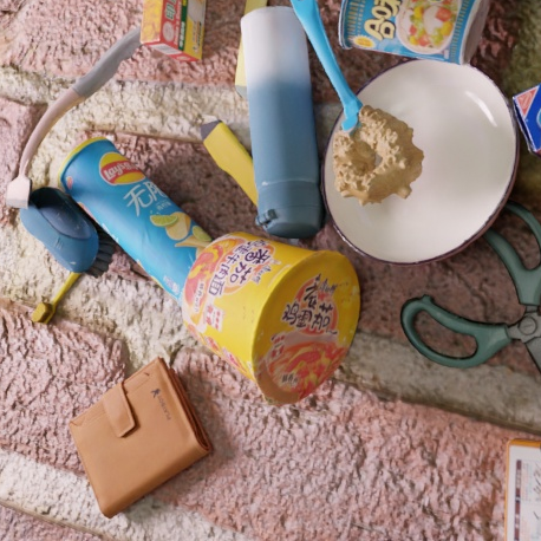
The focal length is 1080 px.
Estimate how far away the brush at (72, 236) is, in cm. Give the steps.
Opposite edges: (30, 193), (105, 270)
Physical span parallel to the image plane ≈ 11.1 cm
Span in the image = √((105 - 30)² + (270 - 193)²) = 107 px
Distance = focal length · physical span / span in the image = 1080 · 11.1 / 107 = 112.0 cm
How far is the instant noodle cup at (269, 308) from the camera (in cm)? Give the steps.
Opposite edges: (179, 300), (361, 300)
Physical span parallel to the image plane ≈ 16.2 cm
Span in the image = 361 - 179 = 182 px
Distance = focal length · physical span / span in the image = 1080 · 16.2 / 182 = 96.1 cm
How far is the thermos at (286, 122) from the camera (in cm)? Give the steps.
Opposite edges: (270, 7), (292, 239)
Physical span parallel to the image plane ≈ 22.2 cm
Span in the image = √((292 - 270)² + (239 - 7)²) = 233 px
Distance = focal length · physical span / span in the image = 1080 · 22.2 / 233 = 102.9 cm
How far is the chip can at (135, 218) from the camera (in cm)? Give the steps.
Opposite edges: (70, 152), (191, 268)
Physical span parallel to the image plane ≈ 16.5 cm
Span in the image = √((191 - 70)² + (268 - 152)²) = 168 px
Distance = focal length · physical span / span in the image = 1080 · 16.5 / 168 = 106.1 cm
